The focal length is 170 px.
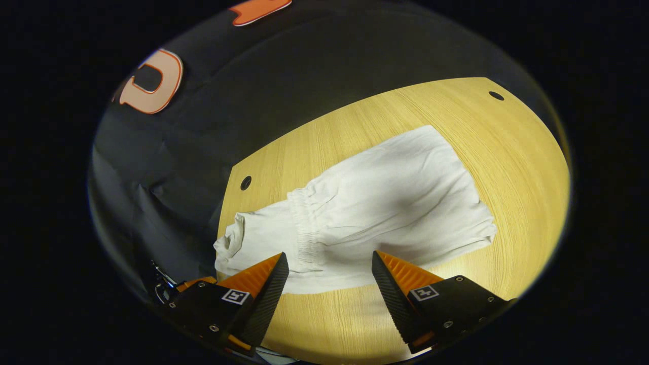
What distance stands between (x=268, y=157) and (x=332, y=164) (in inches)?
10.32

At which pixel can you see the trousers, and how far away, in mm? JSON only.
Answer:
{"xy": [375, 213], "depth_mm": 210}

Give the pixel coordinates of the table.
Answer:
[507, 152]

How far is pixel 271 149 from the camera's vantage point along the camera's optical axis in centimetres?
52.3

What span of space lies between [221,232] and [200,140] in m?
0.365

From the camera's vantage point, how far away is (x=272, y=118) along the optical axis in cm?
42.2

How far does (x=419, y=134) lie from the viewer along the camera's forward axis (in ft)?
0.718

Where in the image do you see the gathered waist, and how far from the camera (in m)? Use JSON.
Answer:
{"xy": [304, 223], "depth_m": 0.247}

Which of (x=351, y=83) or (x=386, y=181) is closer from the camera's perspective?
(x=386, y=181)

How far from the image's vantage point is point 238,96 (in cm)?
31.3

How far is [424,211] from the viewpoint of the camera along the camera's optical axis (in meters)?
0.165

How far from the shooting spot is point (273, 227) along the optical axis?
32.1 centimetres

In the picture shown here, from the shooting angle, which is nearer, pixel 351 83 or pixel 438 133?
pixel 438 133

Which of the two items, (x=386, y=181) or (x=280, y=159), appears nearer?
(x=386, y=181)

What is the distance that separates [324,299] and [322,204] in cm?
18.4

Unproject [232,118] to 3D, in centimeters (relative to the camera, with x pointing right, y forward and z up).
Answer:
(-26.4, 37.1, 22.1)

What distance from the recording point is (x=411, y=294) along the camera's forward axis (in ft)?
0.209

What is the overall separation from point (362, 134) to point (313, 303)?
40.2cm

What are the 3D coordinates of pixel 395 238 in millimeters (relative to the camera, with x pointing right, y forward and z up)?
(85, 175, -71)

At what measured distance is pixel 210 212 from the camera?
27.00 inches
